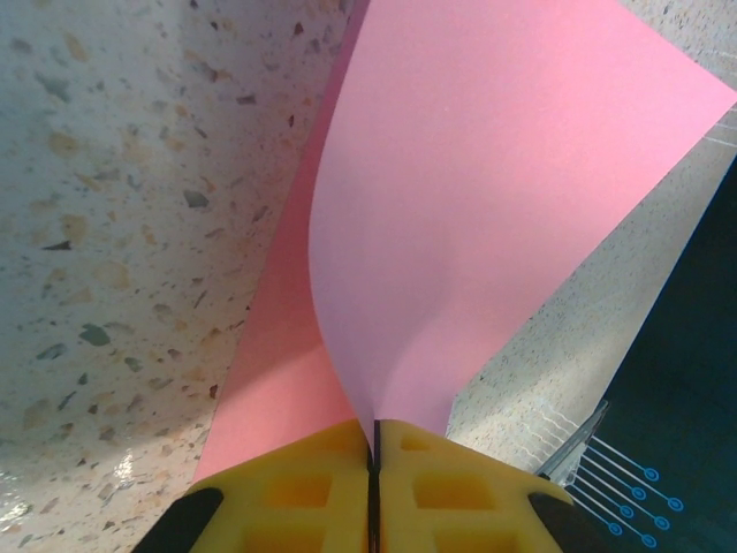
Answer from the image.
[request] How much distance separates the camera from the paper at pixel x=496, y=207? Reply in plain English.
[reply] The paper at pixel x=496, y=207 sits 12.5 centimeters from the camera.
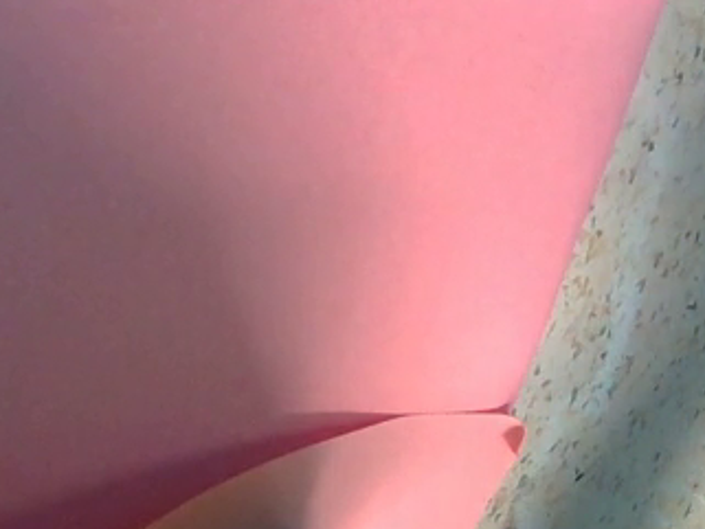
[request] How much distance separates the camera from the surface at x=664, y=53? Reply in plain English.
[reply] The surface at x=664, y=53 sits 11.9 centimeters from the camera.
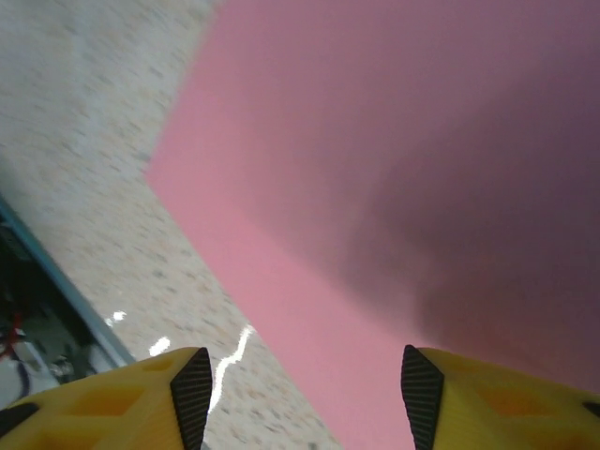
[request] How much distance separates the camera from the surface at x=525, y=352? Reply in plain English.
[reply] The surface at x=525, y=352 sits 8.9 centimeters from the camera.
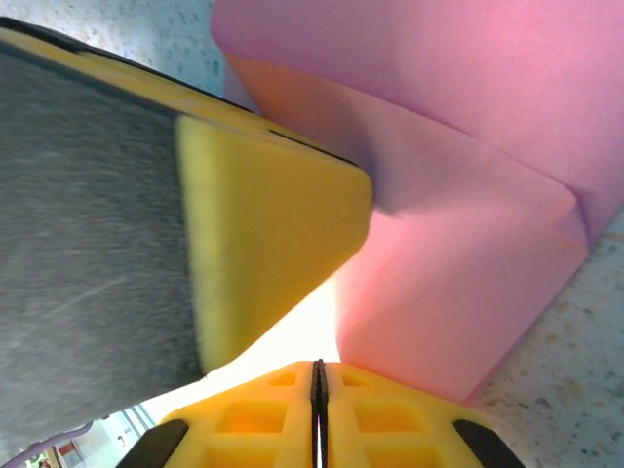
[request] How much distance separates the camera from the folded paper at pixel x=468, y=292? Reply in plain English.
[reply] The folded paper at pixel x=468, y=292 sits 7.4 centimeters from the camera.
